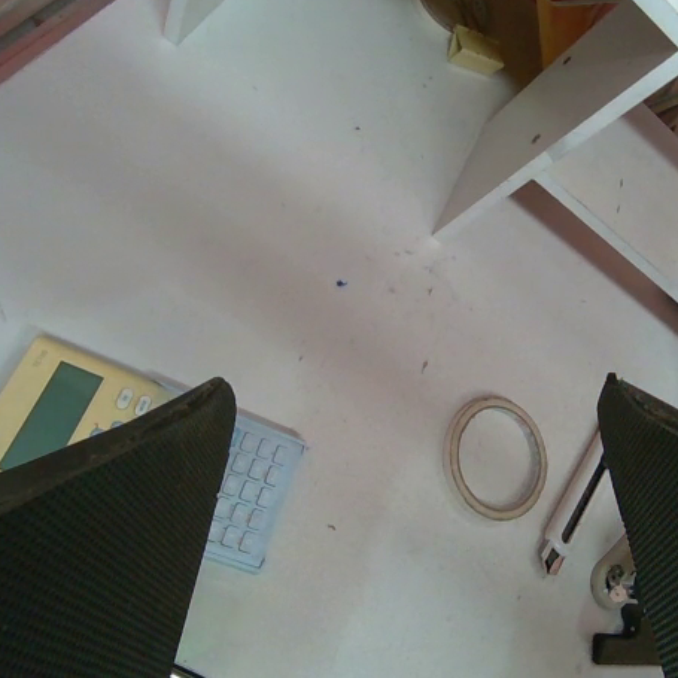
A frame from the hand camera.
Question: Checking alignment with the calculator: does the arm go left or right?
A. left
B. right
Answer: A

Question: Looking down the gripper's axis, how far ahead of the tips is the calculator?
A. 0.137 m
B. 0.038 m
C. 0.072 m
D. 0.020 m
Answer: C

